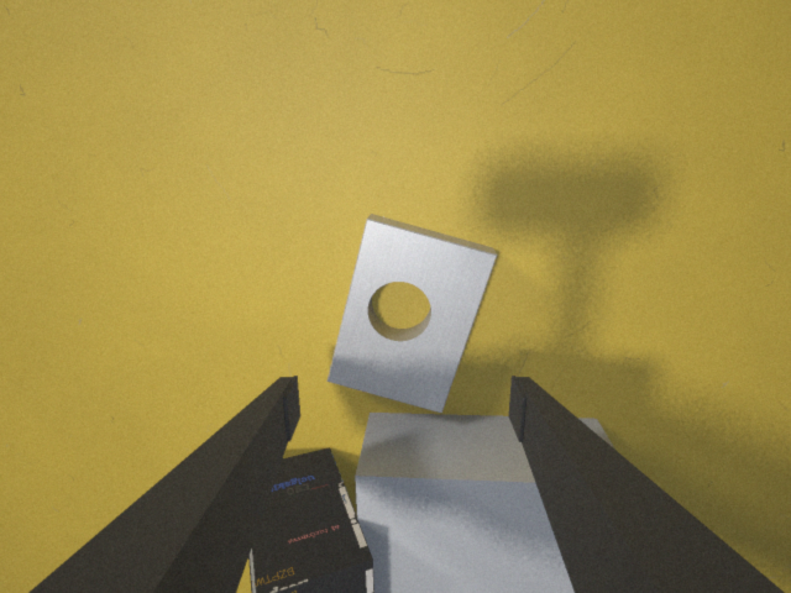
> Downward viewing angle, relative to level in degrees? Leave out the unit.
71
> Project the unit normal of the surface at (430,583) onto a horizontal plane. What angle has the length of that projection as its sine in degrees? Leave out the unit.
0
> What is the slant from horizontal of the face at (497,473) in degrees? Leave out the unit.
90
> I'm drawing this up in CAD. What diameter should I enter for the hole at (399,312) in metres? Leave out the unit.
0.027
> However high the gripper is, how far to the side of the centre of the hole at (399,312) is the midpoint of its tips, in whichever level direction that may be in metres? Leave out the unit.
0.025
